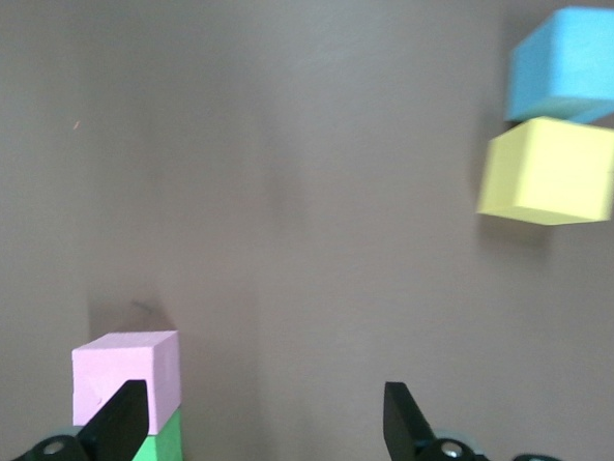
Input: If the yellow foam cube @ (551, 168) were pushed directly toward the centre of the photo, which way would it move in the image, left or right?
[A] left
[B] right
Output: A
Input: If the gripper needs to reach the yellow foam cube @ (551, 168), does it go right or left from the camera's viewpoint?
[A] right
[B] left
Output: A
